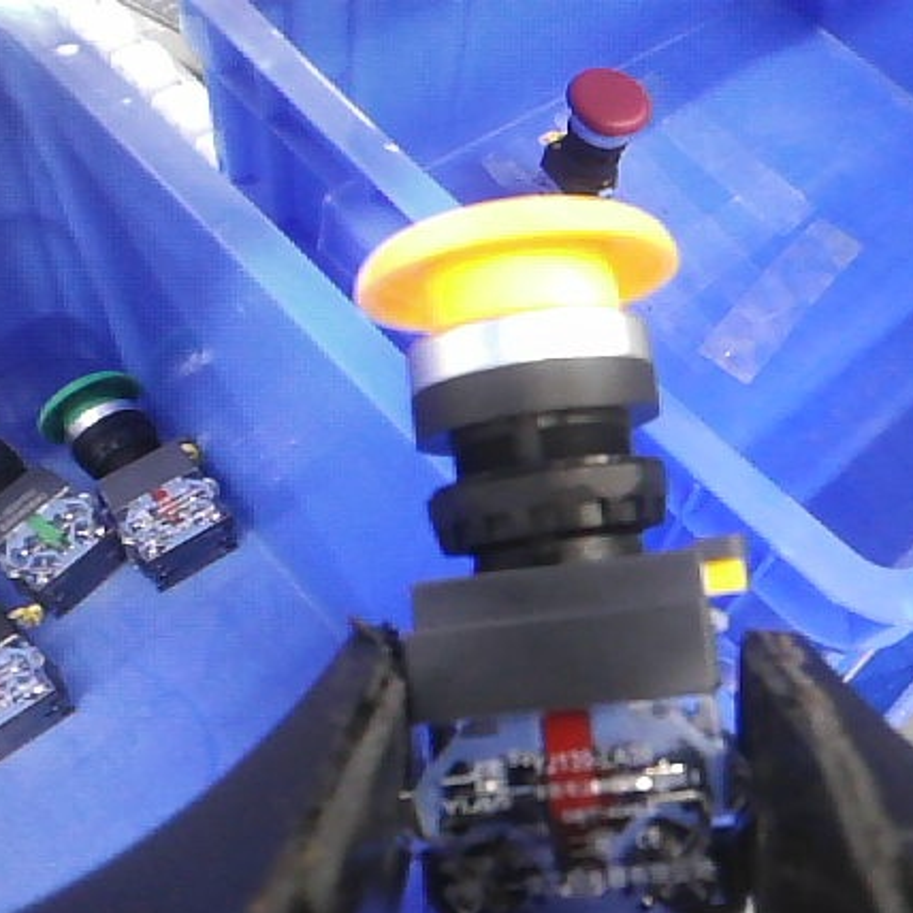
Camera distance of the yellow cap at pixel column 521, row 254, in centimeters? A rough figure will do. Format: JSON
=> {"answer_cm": 12}
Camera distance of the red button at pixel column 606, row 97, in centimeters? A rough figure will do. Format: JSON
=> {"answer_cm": 50}
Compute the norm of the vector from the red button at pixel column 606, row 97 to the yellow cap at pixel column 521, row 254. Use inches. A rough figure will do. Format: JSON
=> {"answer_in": 16}
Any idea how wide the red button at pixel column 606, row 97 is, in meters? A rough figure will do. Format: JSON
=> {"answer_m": 0.04}
